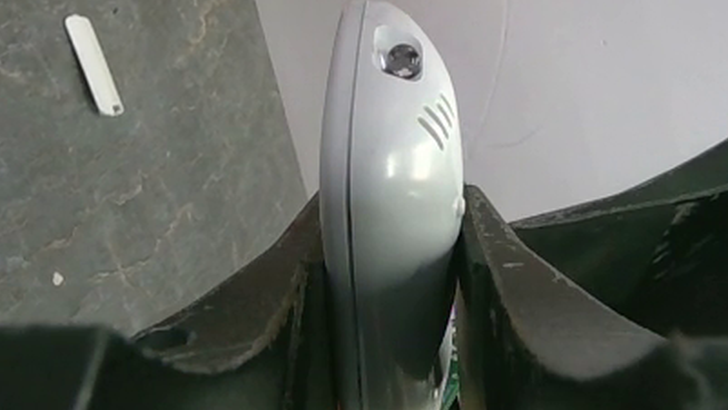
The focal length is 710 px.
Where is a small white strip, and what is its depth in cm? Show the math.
Position in the image: (82, 39)
Edges: (73, 14), (114, 115)
Apparent span = √((114 - 73)² + (115 - 14)²) = 109 px
Actual span ≈ 6.3 cm
Depth = focal length · actual span / apparent span = 710 · 6.3 / 109 = 41.0 cm
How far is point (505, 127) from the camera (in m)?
0.817
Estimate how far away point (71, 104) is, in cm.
38.8
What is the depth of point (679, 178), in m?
0.203
